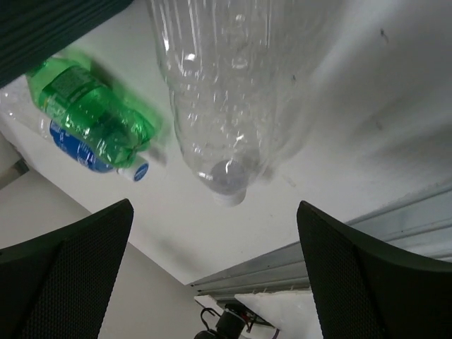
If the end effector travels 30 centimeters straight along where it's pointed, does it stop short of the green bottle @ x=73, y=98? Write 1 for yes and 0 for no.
0

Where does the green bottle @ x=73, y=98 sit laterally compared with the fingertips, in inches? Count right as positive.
-5.4

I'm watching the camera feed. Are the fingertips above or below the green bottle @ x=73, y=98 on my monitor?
below

